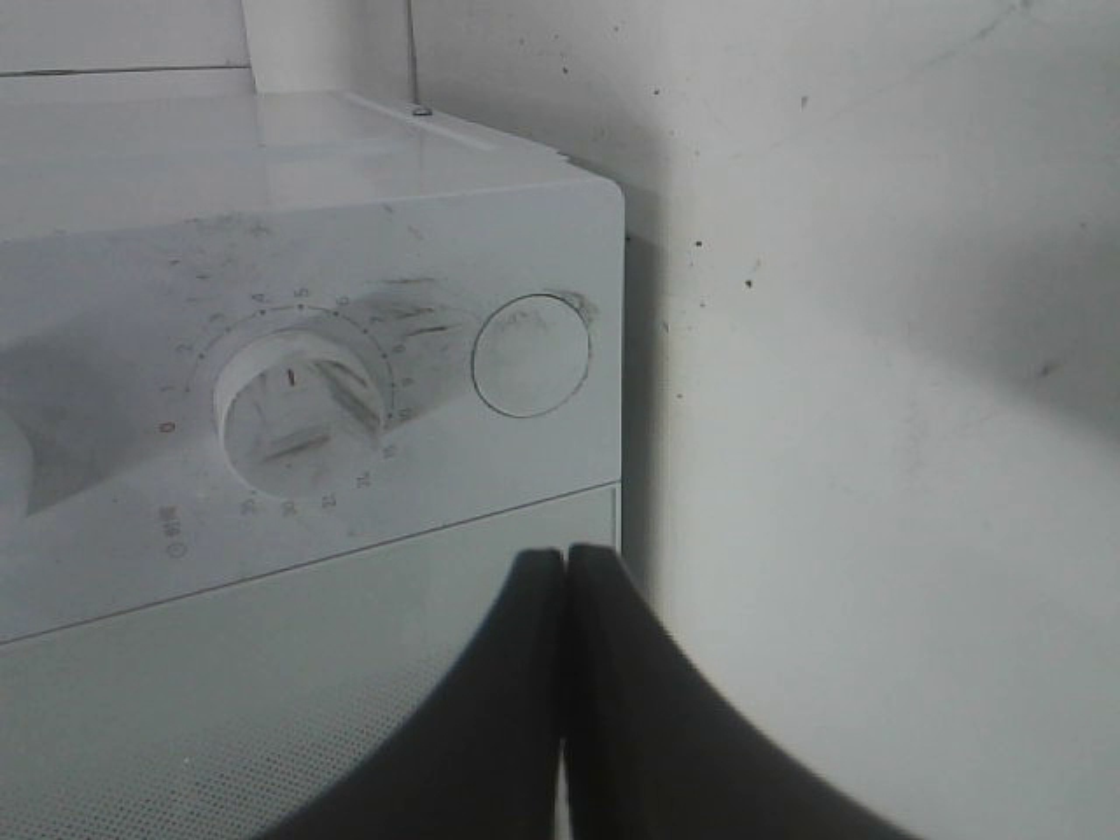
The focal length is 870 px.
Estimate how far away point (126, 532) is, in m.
0.210
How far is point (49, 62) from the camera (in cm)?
83.1
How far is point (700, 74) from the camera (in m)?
0.225
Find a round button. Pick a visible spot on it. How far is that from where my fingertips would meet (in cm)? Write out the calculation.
Where the fingertips would meet: at (560, 612), depth ≈ 12.0 cm
Round button: at (534, 342), depth ≈ 23.7 cm
Ahead = object depth - fingertip depth = 23.7 - 12.0 = 11.7 cm
Right of the fingertips ≈ -0.7 cm
Down from the fingertips ≈ -4.3 cm
Distance = √(ahead² + right² + down²) = √(11.7² + (-0.7)² + (-4.3)²) = 12.5 cm
